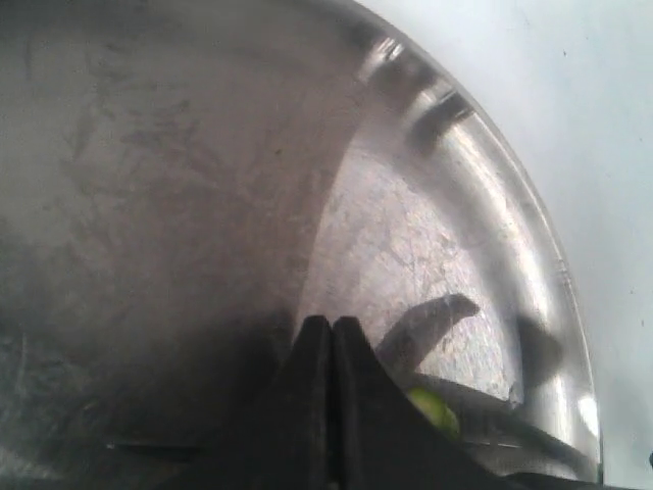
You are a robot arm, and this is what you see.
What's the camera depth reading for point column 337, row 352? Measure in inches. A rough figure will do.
I'd estimate 4 in.
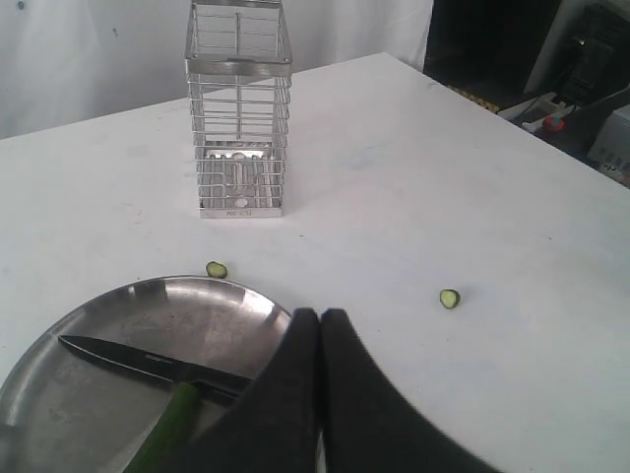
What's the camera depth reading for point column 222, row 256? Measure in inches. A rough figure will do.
I'd estimate 21 in.
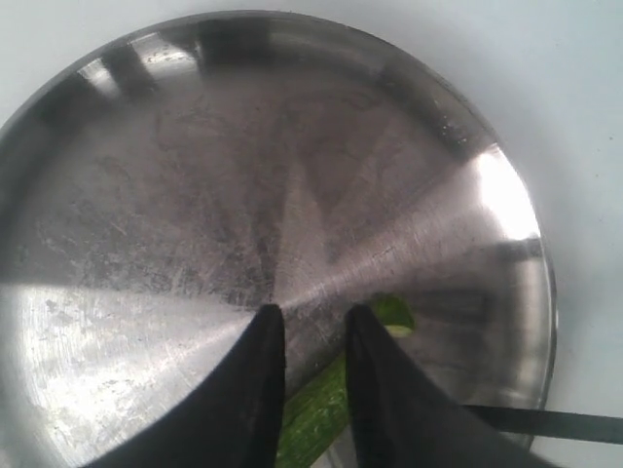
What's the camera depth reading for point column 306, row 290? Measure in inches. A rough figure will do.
I'd estimate 8 in.
